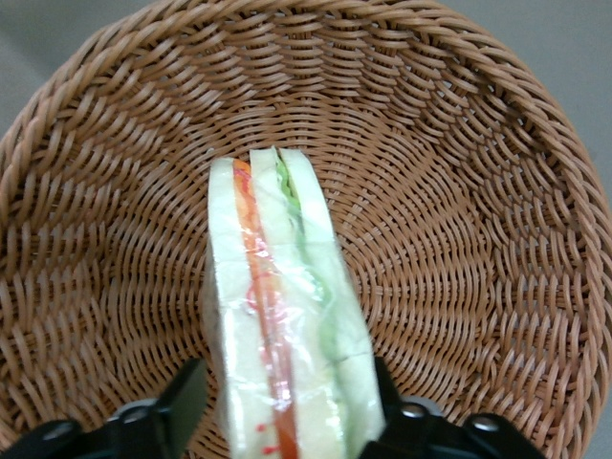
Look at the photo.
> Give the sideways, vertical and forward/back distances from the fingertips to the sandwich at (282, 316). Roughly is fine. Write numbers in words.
Zero centimetres to the right, three centimetres up, three centimetres back
